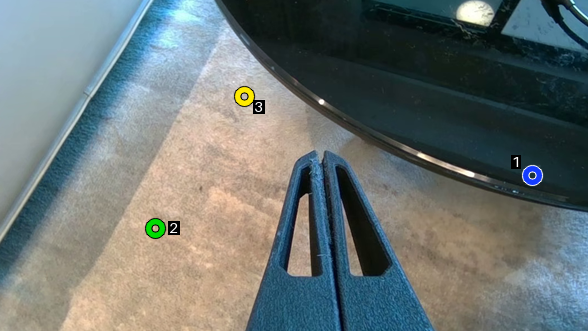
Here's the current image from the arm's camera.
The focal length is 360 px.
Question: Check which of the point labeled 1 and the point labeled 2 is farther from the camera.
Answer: the point labeled 2

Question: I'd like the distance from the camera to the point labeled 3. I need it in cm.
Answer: 84.7 centimeters

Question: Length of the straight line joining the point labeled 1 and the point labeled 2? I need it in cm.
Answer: 68.1 centimeters

